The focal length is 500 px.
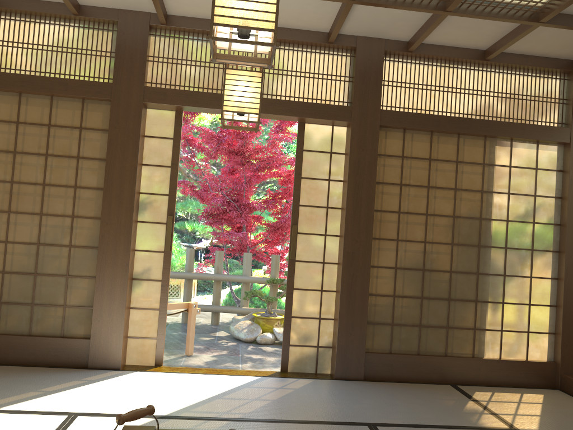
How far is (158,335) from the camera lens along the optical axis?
4.29 metres

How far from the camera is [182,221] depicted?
33.8ft

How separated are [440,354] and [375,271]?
37.2 inches

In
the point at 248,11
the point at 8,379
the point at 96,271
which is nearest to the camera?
the point at 248,11

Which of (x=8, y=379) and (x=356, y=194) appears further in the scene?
(x=356, y=194)

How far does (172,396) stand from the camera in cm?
352

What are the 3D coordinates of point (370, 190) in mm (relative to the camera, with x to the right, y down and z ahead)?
(730, -212, 4332)

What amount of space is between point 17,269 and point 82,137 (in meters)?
1.21

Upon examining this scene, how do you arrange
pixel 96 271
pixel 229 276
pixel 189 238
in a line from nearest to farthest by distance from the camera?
pixel 96 271 → pixel 229 276 → pixel 189 238

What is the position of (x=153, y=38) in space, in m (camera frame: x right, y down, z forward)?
(-1.15, -1.52, 4.28)

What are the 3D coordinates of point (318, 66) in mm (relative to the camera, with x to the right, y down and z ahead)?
(282, -1323, 4419)

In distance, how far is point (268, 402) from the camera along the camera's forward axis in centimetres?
352

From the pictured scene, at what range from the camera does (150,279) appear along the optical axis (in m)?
4.32

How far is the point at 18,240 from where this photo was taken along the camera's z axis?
13.5 ft

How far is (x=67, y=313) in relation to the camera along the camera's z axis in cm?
413

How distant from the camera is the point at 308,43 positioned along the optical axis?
4.38m

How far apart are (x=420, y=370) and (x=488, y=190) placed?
5.70 ft

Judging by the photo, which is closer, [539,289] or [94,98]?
[94,98]

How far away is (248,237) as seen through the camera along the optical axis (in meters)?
8.57

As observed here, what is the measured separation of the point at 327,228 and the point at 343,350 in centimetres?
107

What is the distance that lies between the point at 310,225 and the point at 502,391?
2165 millimetres

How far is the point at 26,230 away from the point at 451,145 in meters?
3.77

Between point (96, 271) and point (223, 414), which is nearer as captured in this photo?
point (223, 414)
